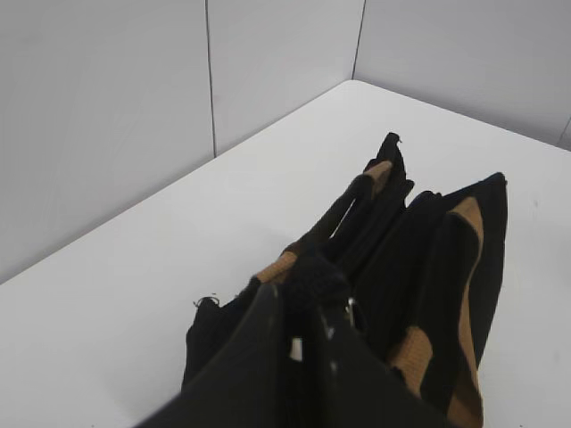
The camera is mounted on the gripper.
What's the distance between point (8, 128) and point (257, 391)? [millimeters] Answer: 390 millimetres.
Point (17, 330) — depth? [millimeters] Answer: 383 millimetres.
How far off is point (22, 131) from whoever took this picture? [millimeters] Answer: 382 millimetres.
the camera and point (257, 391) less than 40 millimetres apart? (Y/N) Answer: N.
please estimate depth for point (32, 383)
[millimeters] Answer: 350 millimetres.
